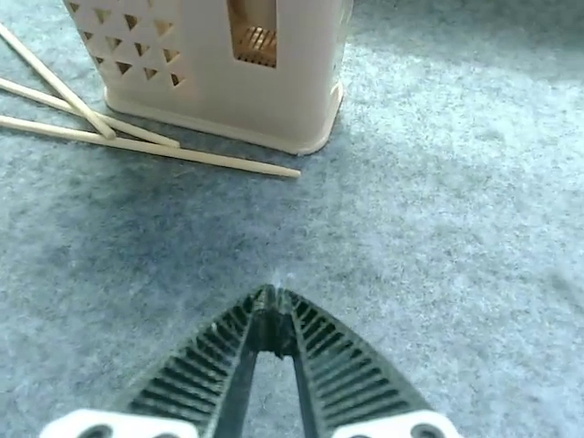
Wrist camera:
z offset the spot at pixel 58,111 from the basket seen at 218,64 (mm)	45
z offset the spot at pixel 292,304 from the spot at pixel 354,401 (mm)	38
z offset the spot at pixel 201,122 from the spot at pixel 219,350 (mm)	149
z offset the spot at pixel 174,171 from the spot at pixel 196,320 (mm)	44
